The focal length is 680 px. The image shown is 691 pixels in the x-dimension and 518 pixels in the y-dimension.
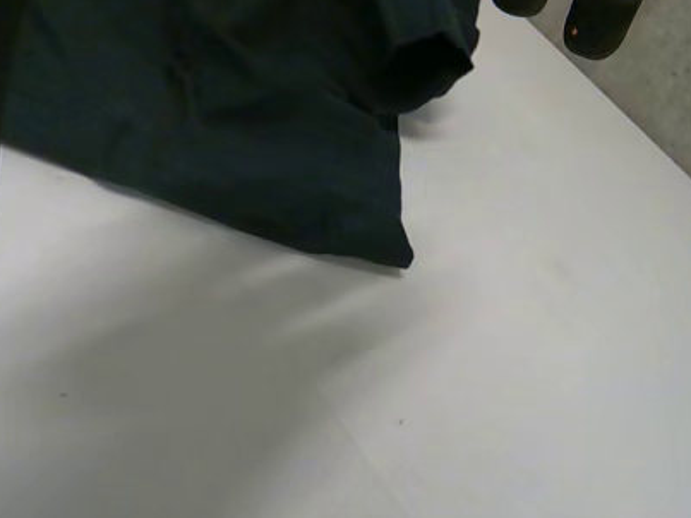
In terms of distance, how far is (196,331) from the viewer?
217 mm

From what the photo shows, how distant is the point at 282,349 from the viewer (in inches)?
9.16

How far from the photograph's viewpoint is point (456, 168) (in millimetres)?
385

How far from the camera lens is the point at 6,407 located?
0.558ft

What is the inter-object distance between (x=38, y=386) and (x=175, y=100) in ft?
0.49

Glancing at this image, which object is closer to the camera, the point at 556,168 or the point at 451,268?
the point at 451,268

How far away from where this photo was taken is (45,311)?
0.632 feet

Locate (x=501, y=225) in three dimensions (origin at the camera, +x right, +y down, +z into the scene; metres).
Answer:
(0.084, -0.019, 0.370)

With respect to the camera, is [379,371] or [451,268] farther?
[451,268]

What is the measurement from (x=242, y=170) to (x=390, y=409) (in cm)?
10.9

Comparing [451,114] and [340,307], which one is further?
[451,114]

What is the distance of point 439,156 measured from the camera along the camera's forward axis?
0.38 m

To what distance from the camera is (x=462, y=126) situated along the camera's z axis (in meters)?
0.43

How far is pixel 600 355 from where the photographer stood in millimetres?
341

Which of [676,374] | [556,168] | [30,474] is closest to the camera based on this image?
[30,474]

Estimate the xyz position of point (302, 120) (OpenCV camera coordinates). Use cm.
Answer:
(-2.0, -6.4, 31.1)

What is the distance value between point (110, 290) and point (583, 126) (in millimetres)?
463

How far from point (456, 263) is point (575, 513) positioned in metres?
0.12

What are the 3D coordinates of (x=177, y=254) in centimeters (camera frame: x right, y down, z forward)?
(-5.8, -0.2, 23.3)

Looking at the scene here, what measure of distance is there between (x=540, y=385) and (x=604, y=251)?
15.4 cm

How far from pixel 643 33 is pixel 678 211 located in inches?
7.73

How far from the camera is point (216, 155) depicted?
271 mm

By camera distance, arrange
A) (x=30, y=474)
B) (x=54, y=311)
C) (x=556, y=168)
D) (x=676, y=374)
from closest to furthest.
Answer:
(x=30, y=474) → (x=54, y=311) → (x=676, y=374) → (x=556, y=168)
